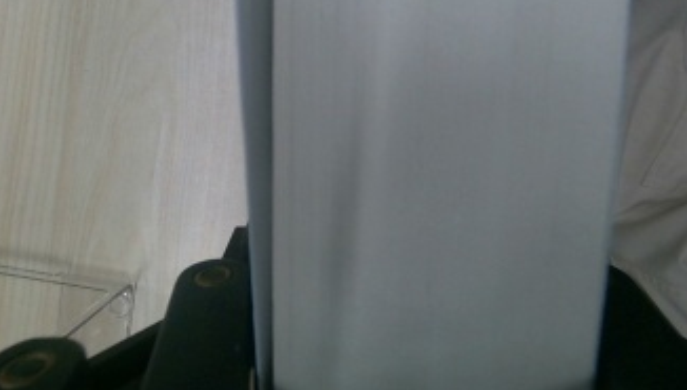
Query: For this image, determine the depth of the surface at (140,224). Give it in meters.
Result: 0.290m
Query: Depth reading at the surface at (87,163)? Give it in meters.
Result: 0.283m
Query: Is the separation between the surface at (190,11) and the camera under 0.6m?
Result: yes
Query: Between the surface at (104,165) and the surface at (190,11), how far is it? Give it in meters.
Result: 0.111m
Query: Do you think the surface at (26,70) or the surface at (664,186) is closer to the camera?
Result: the surface at (26,70)
